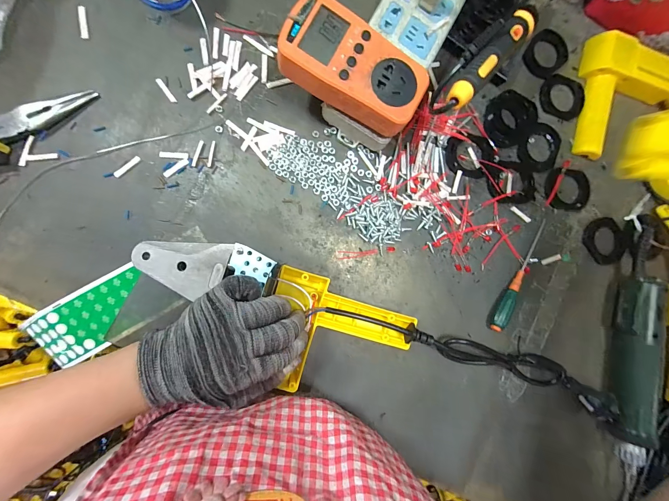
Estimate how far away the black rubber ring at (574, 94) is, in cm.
35.1
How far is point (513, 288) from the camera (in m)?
0.320
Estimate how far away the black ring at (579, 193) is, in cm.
34.8
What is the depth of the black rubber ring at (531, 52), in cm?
35.0
